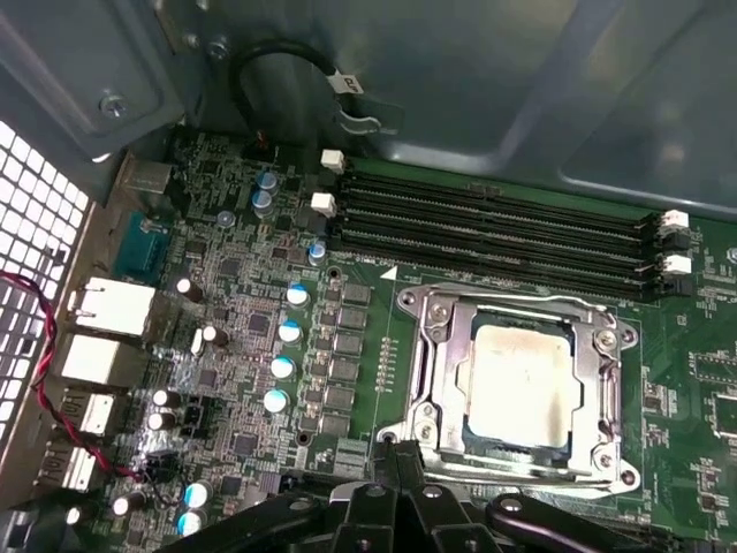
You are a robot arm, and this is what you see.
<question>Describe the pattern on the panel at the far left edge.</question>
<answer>It has a grid of small square openings.</answer>
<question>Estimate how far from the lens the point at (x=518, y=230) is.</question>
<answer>approx. 200 mm</answer>
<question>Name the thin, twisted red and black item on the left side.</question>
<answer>a pair of twisted wires</answer>
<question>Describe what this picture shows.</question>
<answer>A black robotic gripper is positioned over a green computer motherboard with a processor and memory slots inside a metal case.</answer>
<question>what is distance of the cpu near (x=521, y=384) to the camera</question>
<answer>approx. 177 mm</answer>
